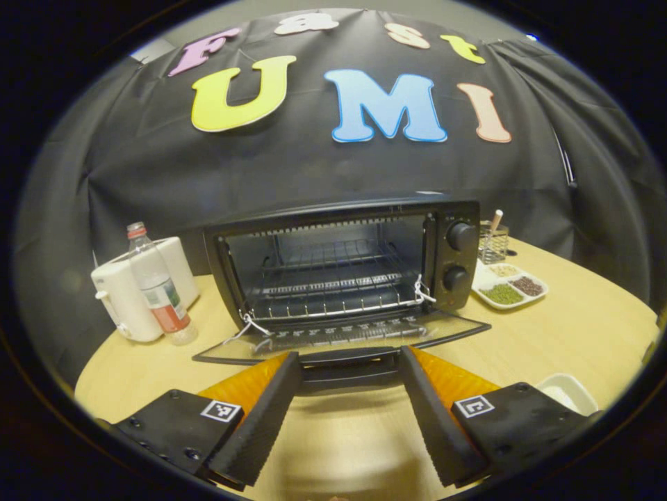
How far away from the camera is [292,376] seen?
0.118 metres

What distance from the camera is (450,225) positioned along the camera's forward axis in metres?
0.244

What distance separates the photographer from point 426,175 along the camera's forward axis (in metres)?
0.570

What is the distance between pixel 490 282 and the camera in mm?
350

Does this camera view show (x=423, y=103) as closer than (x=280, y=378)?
No

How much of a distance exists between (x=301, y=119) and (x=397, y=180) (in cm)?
33.2

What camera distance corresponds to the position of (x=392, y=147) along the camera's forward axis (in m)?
0.543

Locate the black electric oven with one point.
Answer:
[342, 265]

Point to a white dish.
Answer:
(567, 392)

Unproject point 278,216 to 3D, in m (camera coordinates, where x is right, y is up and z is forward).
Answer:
(-0.060, 0.042, 0.234)

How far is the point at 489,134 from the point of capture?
21.03 inches

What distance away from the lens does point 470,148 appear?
54.8 centimetres

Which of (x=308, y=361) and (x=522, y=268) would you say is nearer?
(x=308, y=361)

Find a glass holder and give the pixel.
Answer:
(492,243)

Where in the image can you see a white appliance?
(123,296)

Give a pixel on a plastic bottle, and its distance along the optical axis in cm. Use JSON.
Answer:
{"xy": [158, 289], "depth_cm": 26.5}

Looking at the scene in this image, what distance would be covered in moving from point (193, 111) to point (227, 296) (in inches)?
25.14

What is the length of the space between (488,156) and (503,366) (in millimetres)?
726

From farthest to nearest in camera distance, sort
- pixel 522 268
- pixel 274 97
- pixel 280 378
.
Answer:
pixel 274 97 > pixel 522 268 > pixel 280 378

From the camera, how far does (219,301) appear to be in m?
0.443

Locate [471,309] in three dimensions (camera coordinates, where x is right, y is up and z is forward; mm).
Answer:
(229, -112, 306)

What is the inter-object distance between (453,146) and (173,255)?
82.1 centimetres

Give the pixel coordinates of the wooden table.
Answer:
[579, 327]
